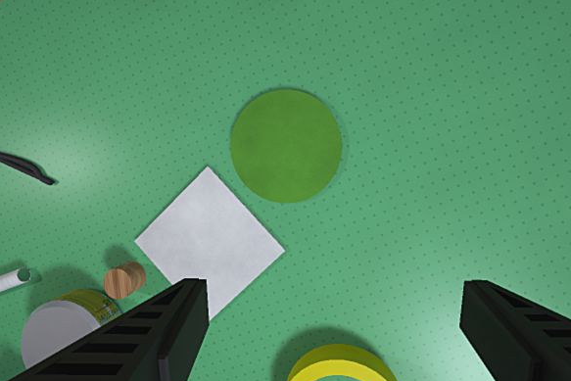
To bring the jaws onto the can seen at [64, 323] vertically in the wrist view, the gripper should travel 13.6 cm down.
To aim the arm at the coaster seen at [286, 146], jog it 2.2 cm to the left and 1.1 cm up.
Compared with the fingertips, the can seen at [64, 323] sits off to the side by 21.0 cm to the left.
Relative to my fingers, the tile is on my left.
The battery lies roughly 37.6 cm from the fingertips.
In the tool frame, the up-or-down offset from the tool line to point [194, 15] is 12.1 cm up.
